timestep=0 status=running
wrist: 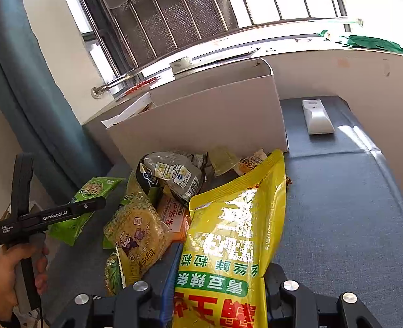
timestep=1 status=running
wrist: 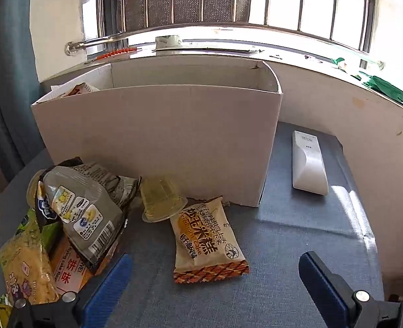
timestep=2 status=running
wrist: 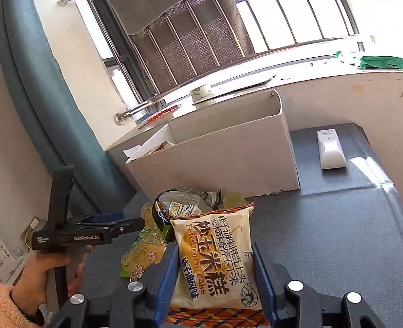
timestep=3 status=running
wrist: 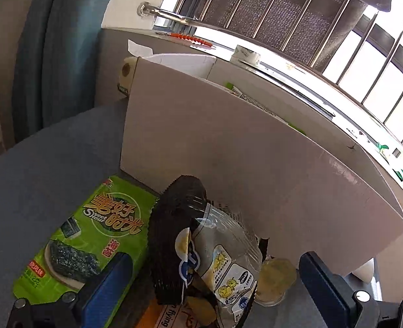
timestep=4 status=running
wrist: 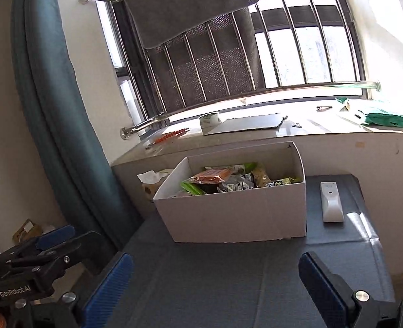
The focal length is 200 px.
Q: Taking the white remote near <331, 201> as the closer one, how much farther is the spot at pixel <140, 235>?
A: 14.3 centimeters
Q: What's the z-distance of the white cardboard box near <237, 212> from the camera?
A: 34.0 centimeters
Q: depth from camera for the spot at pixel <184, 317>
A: 24.7 centimeters
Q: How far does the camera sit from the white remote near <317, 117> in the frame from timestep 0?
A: 29.1 centimeters
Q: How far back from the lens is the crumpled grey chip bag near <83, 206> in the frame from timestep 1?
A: 13.7 centimeters
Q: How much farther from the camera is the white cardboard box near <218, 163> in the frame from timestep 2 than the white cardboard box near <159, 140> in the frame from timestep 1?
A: 12.3 centimeters
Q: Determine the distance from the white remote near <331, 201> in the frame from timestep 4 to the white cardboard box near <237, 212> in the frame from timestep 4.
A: 20.8 centimeters
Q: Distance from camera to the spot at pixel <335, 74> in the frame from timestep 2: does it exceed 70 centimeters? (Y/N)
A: N
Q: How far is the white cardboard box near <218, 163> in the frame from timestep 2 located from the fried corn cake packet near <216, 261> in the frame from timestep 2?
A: 20.6 centimeters
